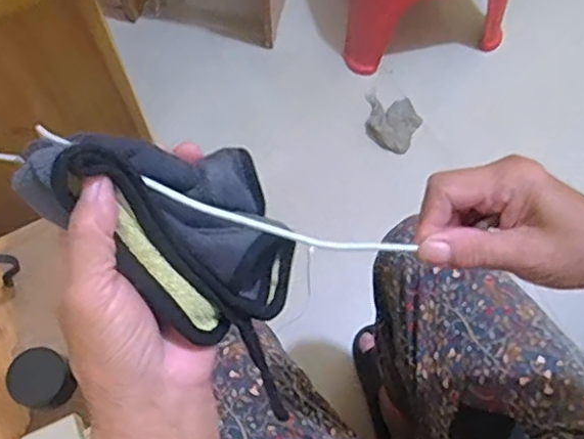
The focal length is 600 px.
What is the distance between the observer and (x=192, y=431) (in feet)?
0.994

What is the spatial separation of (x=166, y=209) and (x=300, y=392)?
13.53 inches

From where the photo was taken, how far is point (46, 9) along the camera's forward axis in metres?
0.497

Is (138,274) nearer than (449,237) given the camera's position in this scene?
Yes

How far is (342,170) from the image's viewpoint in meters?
1.281

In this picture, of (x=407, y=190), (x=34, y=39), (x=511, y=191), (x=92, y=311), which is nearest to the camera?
(x=92, y=311)

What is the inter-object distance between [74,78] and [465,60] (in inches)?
39.75

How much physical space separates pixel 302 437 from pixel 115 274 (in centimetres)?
32.2

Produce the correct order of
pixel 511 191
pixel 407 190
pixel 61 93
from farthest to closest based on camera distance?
pixel 407 190
pixel 61 93
pixel 511 191

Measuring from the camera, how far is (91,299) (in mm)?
277

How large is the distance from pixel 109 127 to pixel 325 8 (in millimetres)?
1003

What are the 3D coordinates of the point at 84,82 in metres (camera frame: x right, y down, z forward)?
(-0.212, -0.140, 0.611)

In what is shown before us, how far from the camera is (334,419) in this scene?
1.904ft

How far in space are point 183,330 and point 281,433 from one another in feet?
0.923

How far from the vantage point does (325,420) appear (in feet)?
1.887

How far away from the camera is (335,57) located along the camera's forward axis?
1.349m

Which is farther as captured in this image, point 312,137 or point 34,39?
point 312,137

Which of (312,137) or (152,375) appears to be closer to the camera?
(152,375)

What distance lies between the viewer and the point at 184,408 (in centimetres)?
30.3

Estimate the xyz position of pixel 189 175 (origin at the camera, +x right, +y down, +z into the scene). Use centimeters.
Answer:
(-5.3, -2.3, 30.9)

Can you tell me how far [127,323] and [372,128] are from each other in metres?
1.025

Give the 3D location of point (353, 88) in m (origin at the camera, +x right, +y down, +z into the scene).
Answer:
(0.135, -0.287, 1.315)

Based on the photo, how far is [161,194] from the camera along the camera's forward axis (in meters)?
0.294
